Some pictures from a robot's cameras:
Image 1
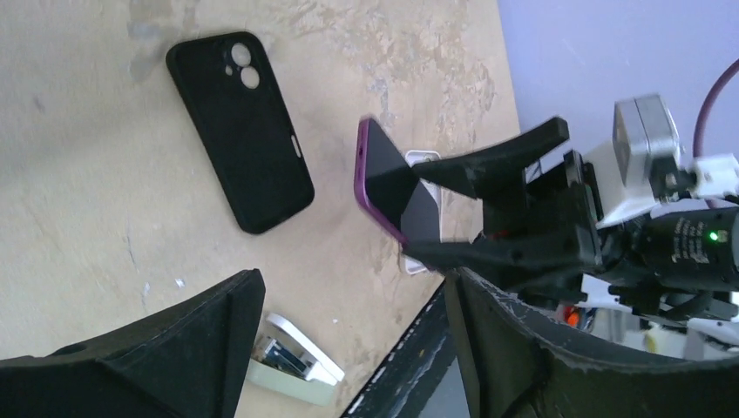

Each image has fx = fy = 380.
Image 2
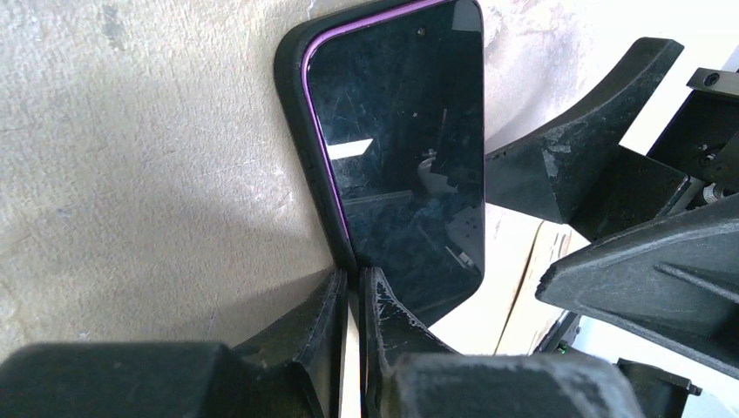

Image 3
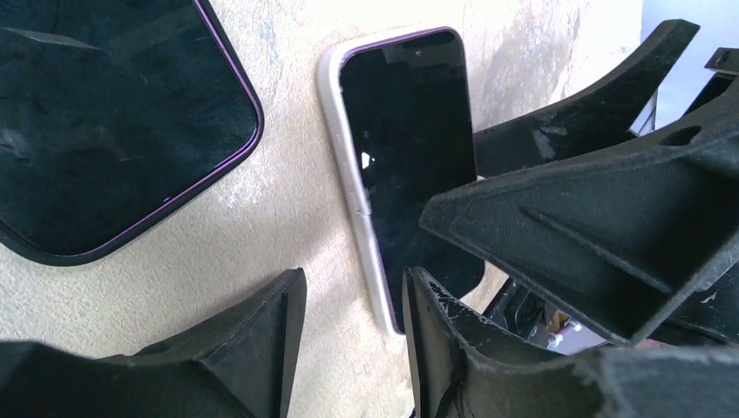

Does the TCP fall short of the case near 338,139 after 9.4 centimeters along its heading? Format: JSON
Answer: {"answer": false}
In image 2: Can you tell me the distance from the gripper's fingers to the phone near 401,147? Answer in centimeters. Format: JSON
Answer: {"answer_cm": 5.4}
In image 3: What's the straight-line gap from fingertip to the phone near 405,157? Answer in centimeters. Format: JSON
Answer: {"answer_cm": 5.8}
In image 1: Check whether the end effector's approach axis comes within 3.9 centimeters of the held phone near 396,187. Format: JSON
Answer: {"answer": false}
